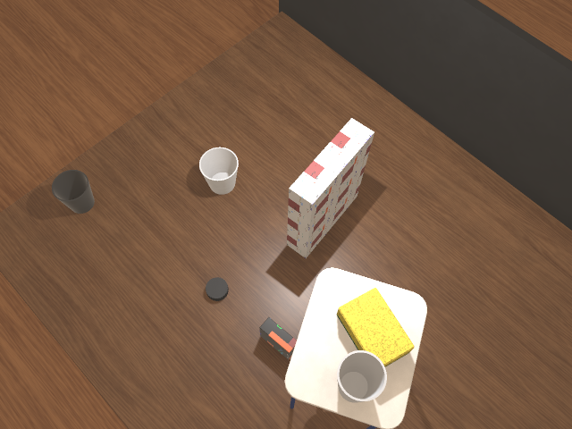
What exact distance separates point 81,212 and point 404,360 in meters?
0.805

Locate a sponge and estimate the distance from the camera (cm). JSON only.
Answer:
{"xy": [374, 327], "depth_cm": 84.7}

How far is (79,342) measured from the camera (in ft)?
3.769

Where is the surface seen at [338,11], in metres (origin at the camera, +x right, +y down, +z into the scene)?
(0.130, -0.507, 1.383)

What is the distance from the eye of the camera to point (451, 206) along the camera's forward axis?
1.301 m

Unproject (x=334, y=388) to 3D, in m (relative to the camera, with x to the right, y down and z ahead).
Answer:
(0.074, 0.264, 0.842)

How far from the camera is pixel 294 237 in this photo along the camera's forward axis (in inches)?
46.59

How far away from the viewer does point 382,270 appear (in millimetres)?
1228

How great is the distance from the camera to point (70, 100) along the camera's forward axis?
2.580 m

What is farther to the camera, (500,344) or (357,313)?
(500,344)

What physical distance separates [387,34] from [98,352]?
0.958 meters

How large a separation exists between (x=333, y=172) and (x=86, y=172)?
64.1cm

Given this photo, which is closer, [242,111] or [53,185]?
[53,185]

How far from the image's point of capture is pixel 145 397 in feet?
3.619

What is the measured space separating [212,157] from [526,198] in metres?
0.747

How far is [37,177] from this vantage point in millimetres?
2397

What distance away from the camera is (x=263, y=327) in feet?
3.599

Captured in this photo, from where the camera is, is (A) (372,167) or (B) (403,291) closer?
(B) (403,291)
